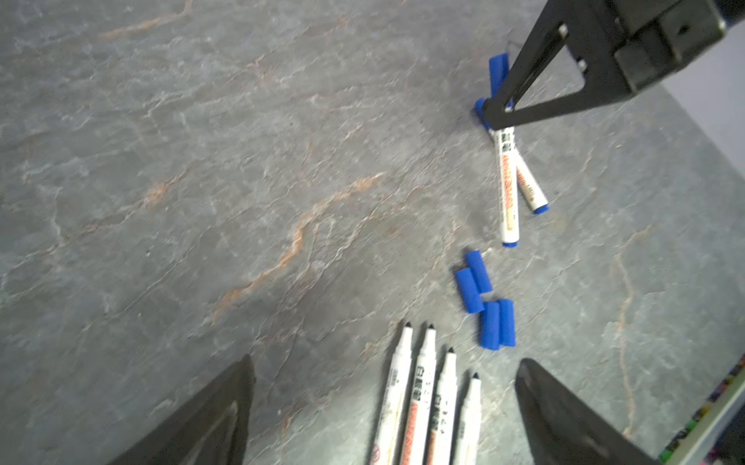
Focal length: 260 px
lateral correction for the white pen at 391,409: right
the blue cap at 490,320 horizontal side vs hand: right
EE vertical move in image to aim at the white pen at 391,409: down
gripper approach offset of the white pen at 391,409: 0.045 metres
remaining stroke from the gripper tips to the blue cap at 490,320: 0.095 metres
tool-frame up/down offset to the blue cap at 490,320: down 0.069 metres
